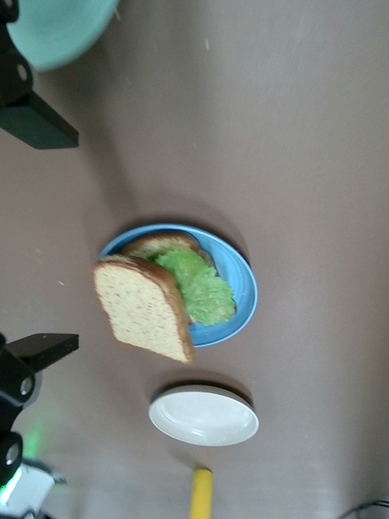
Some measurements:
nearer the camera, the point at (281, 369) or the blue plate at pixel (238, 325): The blue plate at pixel (238, 325).
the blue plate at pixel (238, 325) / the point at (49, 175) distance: 28.7 cm.
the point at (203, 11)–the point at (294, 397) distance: 55.0 cm.
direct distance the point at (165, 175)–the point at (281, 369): 35.7 cm.
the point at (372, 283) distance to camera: 37.6 cm.
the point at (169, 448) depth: 73.1 cm.
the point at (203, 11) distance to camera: 23.6 cm.
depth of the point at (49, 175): 33.5 cm.
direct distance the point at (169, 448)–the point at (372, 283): 60.6 cm.
